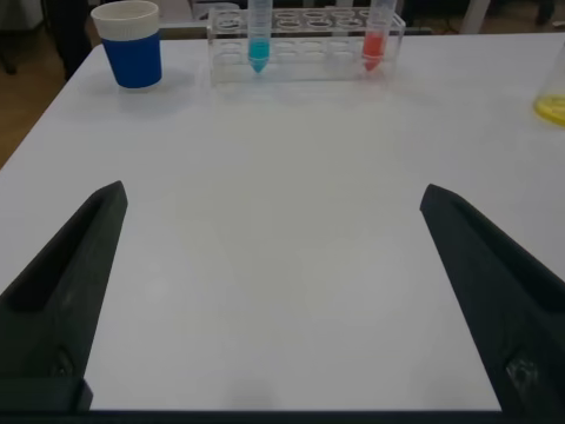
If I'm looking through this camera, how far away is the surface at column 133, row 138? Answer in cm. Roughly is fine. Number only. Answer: 39
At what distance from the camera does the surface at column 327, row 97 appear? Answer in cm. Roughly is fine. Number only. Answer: 48
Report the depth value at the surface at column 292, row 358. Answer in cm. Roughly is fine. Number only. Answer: 23
